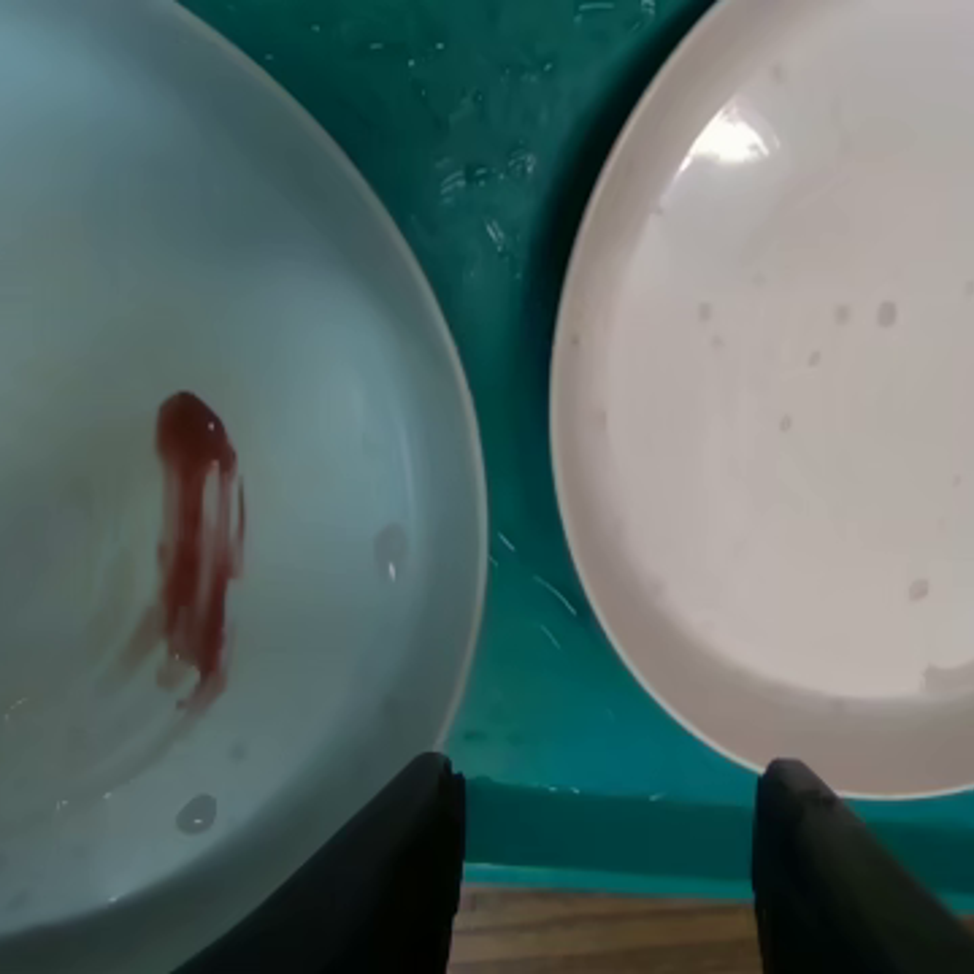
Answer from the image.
### Give the along-axis distance from the fingertip plane to the tray at pixel <472, 93>. [centimetres]
10.1

### Horizontal and vertical move so the jaws point at the tray at pixel <472, 93>? [centimetres]
2.4 left; 6.7 up

